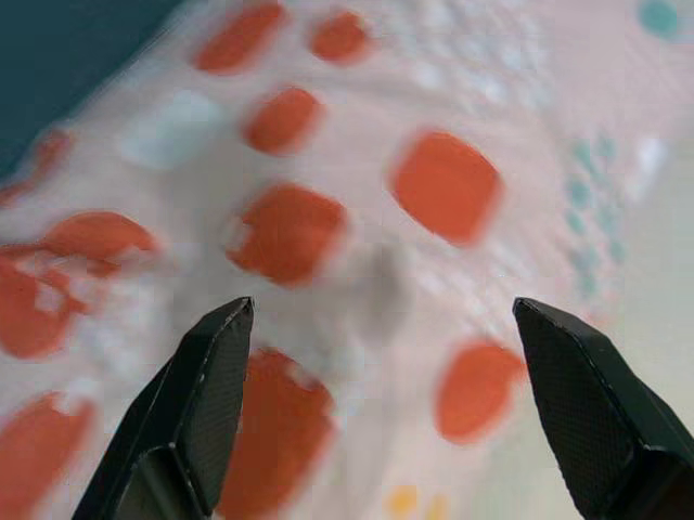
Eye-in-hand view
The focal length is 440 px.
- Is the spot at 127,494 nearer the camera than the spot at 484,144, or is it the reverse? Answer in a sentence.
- For the spot at 127,494 versus the spot at 484,144, closer to the camera is the spot at 127,494.
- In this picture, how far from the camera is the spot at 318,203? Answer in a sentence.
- From the viewpoint of this photo, the spot at 318,203 is 7.3 inches away.
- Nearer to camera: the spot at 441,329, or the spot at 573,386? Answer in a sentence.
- Of the spot at 441,329 and the spot at 573,386, the lower depth value goes to the spot at 573,386.
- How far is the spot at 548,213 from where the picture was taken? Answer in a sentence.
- The spot at 548,213 lies at roughly 8.9 inches from the camera.
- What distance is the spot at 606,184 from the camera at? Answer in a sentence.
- From the lens, the spot at 606,184 is about 9.9 inches away.
